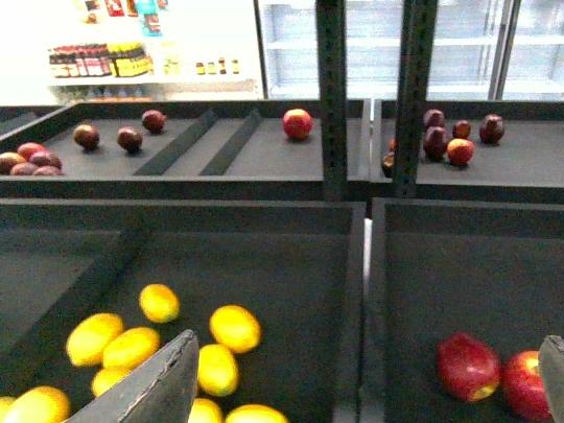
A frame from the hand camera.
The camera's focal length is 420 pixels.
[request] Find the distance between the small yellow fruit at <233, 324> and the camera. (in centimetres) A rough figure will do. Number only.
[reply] 63
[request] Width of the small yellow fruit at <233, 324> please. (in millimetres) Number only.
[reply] 87
